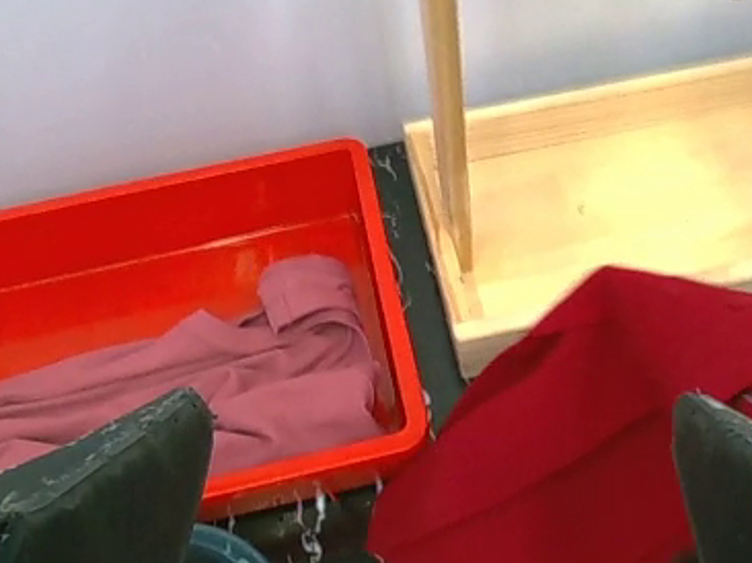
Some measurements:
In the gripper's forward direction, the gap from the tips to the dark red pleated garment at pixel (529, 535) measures 11.5 cm.
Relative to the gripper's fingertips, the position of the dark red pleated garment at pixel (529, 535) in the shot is lower.
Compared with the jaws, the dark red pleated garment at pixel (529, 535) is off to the right.
